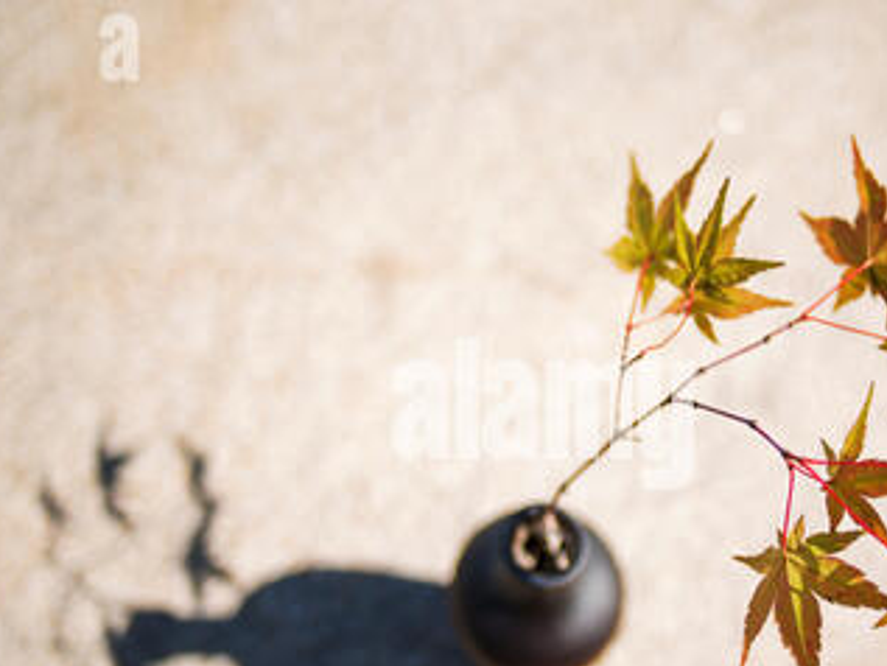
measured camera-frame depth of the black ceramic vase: 0.454 m
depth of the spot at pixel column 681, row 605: 0.626 m
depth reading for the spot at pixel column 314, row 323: 0.673 m
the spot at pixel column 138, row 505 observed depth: 0.622 m
